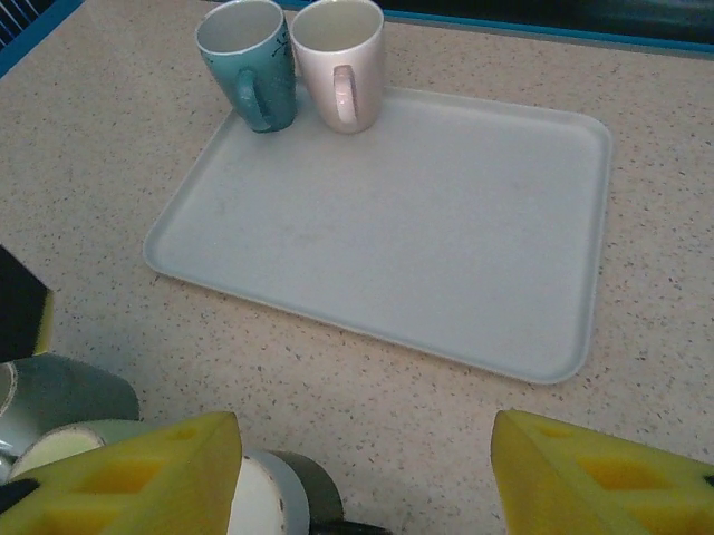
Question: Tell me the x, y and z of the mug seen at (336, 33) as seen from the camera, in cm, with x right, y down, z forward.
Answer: (-2.0, -21.8, 39.7)

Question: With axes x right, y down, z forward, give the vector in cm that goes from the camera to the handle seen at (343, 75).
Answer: (-1.3, -16.1, 35.5)

